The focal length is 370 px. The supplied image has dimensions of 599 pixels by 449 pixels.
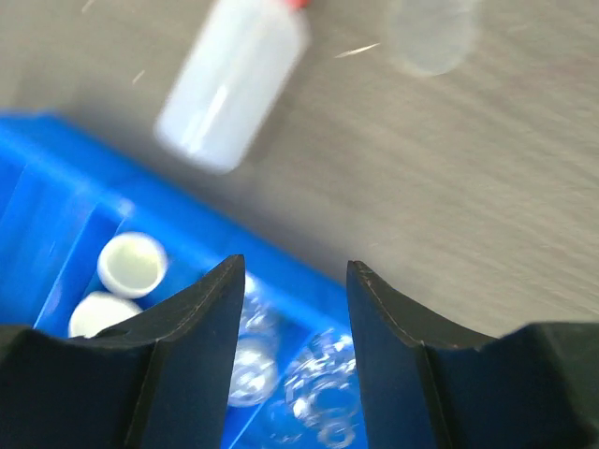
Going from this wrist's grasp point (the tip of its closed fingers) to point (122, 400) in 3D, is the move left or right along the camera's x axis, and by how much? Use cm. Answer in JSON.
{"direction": "left", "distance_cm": 2.5}

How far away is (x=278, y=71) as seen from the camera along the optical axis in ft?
0.732

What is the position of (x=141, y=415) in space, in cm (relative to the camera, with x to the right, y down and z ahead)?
(-2.7, 3.2, 6.1)

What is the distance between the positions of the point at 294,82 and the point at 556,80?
190mm

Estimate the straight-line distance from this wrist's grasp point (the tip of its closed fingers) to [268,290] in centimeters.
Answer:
7.0

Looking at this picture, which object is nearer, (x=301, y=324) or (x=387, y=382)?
(x=387, y=382)

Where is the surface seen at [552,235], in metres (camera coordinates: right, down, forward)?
(0.204, 0.009, 0.294)

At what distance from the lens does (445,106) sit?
268mm

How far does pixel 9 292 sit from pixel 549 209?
0.448m

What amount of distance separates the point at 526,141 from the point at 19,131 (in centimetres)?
33.6

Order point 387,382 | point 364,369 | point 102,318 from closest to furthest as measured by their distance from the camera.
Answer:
1. point 387,382
2. point 364,369
3. point 102,318

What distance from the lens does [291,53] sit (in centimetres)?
22.3

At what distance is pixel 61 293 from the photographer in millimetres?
280

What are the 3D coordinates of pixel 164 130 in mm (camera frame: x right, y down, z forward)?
(-84, -57, 224)

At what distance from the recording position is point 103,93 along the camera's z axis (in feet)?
0.872

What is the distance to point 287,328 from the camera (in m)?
0.283

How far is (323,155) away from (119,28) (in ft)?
0.556

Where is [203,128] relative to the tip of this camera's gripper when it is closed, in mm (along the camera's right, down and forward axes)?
(-56, -76, 72)

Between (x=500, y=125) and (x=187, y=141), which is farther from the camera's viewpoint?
(x=500, y=125)

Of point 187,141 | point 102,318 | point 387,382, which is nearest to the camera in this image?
point 387,382

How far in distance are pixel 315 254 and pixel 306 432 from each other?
17.0cm

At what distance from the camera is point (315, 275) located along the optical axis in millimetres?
292

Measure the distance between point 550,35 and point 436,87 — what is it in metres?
0.085

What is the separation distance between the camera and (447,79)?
263 mm

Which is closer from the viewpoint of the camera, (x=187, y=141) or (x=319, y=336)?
(x=187, y=141)

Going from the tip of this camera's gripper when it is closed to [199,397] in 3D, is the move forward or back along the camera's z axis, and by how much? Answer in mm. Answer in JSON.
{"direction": "back", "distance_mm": 61}

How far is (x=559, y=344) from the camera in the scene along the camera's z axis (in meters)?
0.033
